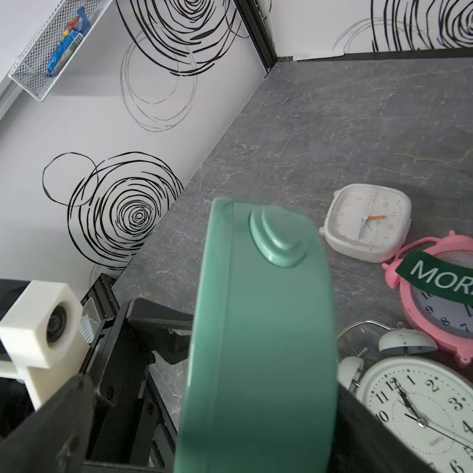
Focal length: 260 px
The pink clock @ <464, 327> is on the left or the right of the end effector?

Right.

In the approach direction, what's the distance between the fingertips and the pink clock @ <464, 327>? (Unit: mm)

136 millimeters.

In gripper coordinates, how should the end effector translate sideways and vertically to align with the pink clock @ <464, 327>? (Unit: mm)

Right: 260 millimeters, down: 105 millimeters.

